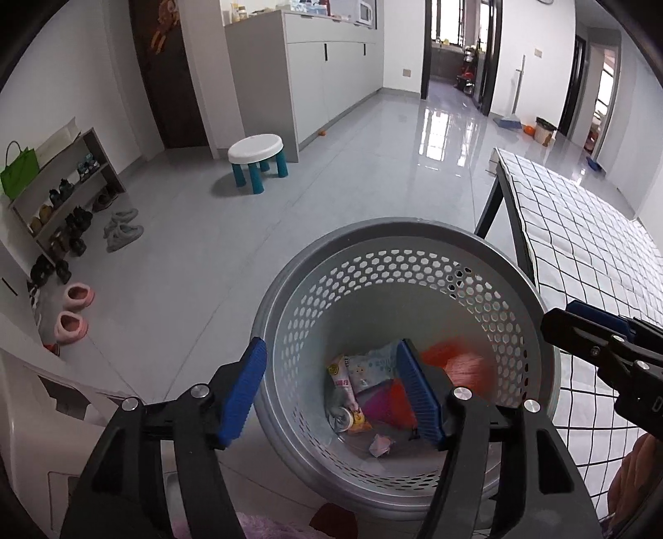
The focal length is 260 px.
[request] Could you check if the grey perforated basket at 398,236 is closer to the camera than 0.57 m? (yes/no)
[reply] Yes.
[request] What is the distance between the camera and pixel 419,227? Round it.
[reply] About 0.25 m.
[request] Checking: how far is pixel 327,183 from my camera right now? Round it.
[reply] About 1.12 m.
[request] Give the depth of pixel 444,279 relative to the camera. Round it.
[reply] About 0.28 m.
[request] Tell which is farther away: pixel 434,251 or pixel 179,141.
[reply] Pixel 179,141.
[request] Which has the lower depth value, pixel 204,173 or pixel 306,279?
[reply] Pixel 306,279.
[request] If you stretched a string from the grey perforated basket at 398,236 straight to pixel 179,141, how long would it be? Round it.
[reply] About 2.23 m.
